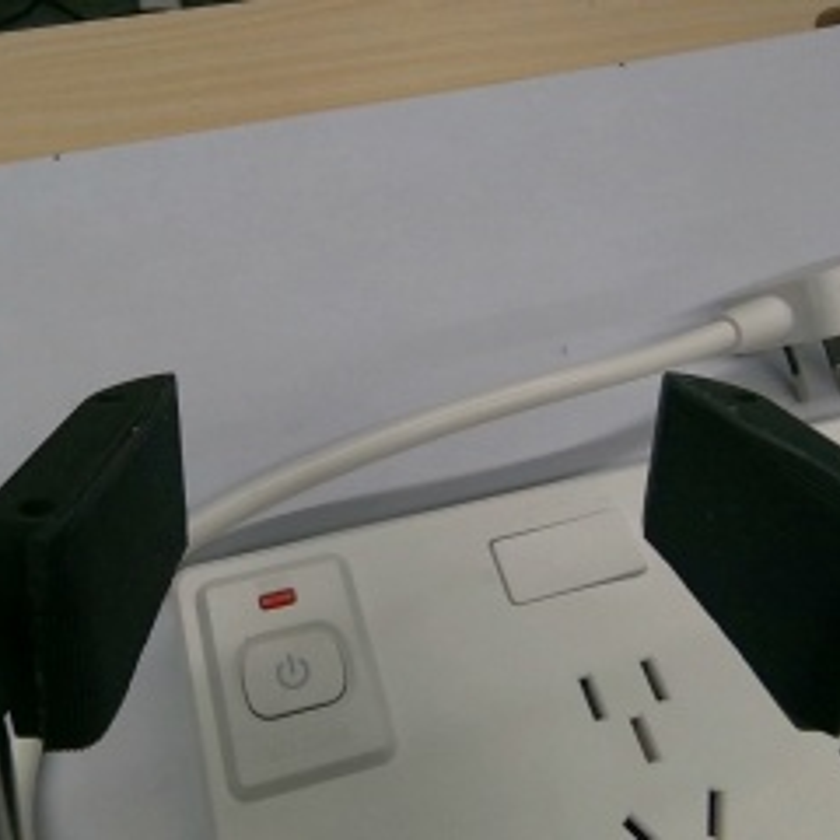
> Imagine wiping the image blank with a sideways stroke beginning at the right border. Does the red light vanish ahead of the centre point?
no
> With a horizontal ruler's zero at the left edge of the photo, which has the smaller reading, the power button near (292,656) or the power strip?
the power button
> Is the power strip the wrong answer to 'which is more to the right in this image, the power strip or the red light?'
no
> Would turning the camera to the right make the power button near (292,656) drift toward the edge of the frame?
yes
